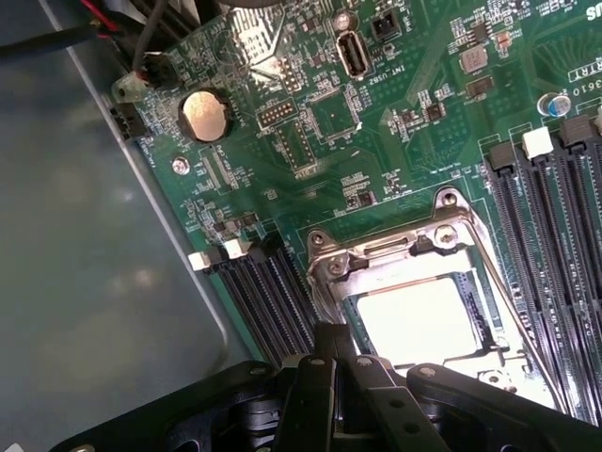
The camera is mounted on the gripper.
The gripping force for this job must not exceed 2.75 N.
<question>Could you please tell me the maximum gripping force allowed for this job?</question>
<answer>2.75 N</answer>
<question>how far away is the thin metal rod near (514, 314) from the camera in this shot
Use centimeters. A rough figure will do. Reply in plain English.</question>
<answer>From the lens, the thin metal rod near (514, 314) is about 15 centimetres away.</answer>
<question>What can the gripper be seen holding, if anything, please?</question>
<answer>Nothing that can be seen</answer>
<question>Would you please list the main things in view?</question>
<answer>Green circuit board, metal processor socket, memory slots, round coin cell, cables, black gripper</answer>
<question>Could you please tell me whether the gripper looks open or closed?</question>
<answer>The gripper looks closed.</answer>
